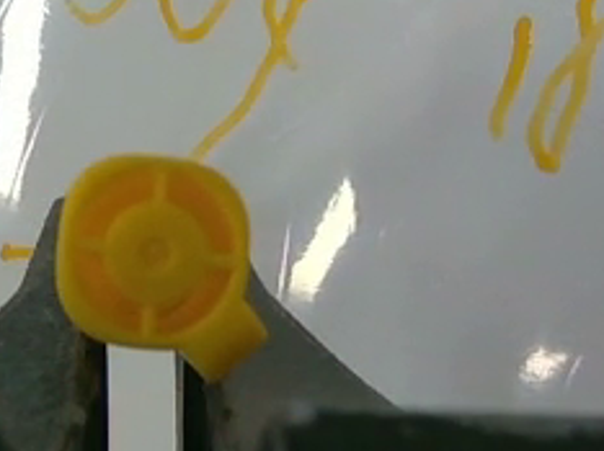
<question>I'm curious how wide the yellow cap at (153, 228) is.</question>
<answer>around 1.5 cm</answer>
